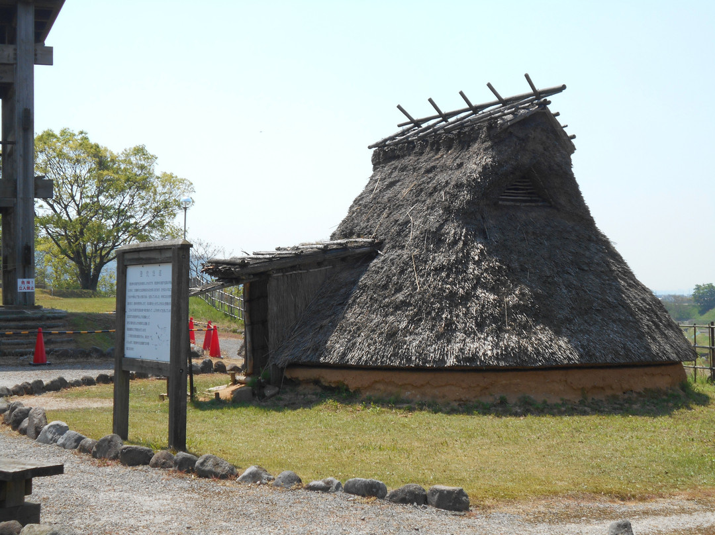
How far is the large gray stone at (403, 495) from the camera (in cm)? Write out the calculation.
Endpoints: (385, 497), (426, 500)
True span ≈ 36.6 cm
Span in pixels = √((426 − 385)² + (500 − 497)²) = 41 px
Focal length ≈ 680 px
Distance from the camera = focal length × true span / span in pixels = 680 × 36.6 / 41 = 607.0 cm
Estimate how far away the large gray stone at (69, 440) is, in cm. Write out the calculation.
Endpoints: (56, 444), (86, 437)
True span ≈ 36.7 cm
Span in pixels = √((86 − 56)² + (444 − 437)²) = 31 px
Distance from the camera = focal length × true span / span in pixels = 680 × 36.7 / 31 = 805.0 cm
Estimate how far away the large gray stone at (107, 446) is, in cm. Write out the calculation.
Endpoints: (94, 446), (121, 446)
True span ≈ 30.8 cm
Span in pixels = 121 − 94 = 27 px
Distance from the camera = focal length × true span / span in pixels = 680 × 30.8 / 27 = 775.7 cm
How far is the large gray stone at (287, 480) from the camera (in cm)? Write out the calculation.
Endpoints: (273, 485), (297, 475)
True span ≈ 25.3 cm
Span in pixels = √((297 − 273)² + (485 − 475)²) = 26 px
Distance from the camera = focal length × true span / span in pixels = 680 × 25.3 / 26 = 661.7 cm
